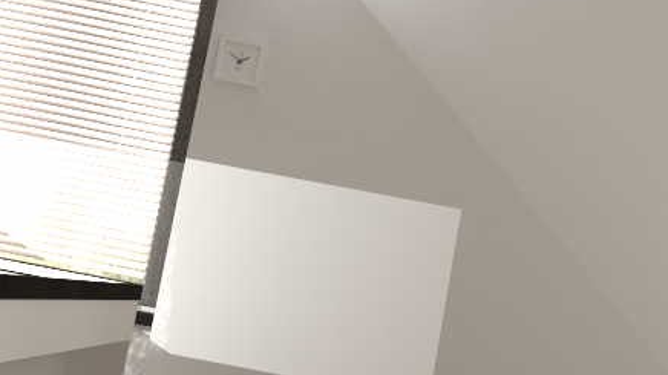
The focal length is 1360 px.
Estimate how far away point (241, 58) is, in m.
5.30
